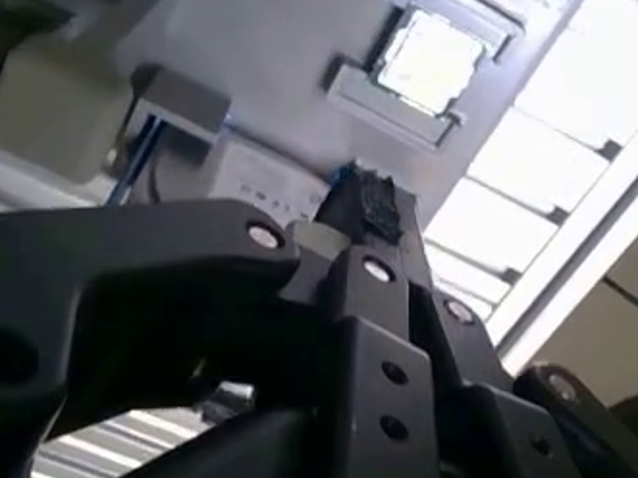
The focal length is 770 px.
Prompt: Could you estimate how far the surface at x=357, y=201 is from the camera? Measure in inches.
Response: 5.9 in

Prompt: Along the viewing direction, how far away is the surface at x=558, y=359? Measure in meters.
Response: 1.456 m

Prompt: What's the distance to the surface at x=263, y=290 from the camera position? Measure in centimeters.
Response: 10.7 cm

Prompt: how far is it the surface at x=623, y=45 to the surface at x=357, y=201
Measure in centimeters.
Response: 22.1 cm

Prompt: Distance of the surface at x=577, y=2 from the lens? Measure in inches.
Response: 11.9 in

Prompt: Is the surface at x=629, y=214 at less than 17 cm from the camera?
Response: no

